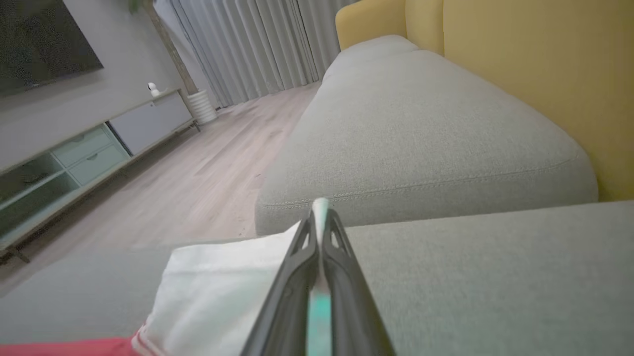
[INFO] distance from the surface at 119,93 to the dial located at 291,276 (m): not in view
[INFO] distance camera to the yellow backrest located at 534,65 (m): 0.47
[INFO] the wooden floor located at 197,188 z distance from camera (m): 1.45
